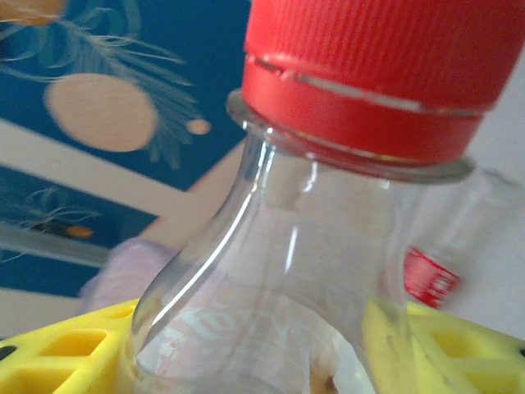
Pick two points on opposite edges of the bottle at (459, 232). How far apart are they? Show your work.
Actual size ≈ 18.2 cm
Edge pixels: (411, 295), (504, 175)
Apparent size = √((504 − 411)² + (295 − 175)²) = 152 px
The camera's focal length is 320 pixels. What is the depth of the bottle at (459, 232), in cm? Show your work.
Depth = focal length × actual size ÷ apparent size = 320 × 18.2 ÷ 152 = 38.3 cm
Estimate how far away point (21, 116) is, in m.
0.538
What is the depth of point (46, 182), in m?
0.679
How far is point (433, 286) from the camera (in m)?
0.351
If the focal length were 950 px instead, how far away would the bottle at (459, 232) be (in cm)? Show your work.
Depth = focal length × actual size ÷ apparent size = 950 × 18.2 ÷ 152 = 113.8 cm
